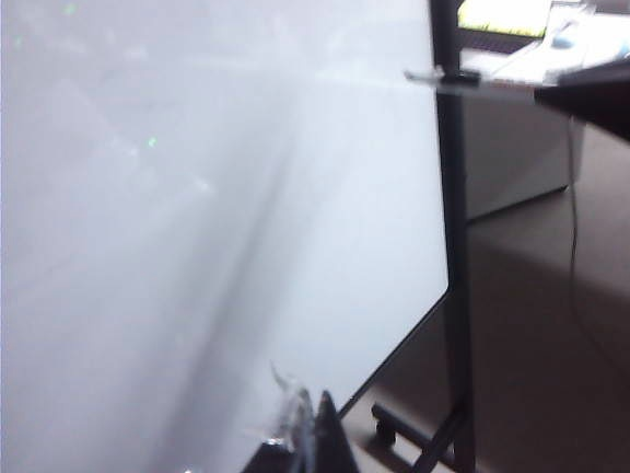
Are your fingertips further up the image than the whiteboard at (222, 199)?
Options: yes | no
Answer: no
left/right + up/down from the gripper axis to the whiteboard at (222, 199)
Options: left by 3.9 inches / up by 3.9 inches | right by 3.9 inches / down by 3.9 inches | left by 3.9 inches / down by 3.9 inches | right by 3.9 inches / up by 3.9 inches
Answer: left by 3.9 inches / down by 3.9 inches
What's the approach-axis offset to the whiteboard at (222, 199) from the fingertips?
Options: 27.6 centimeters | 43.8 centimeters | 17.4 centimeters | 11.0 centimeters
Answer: 27.6 centimeters
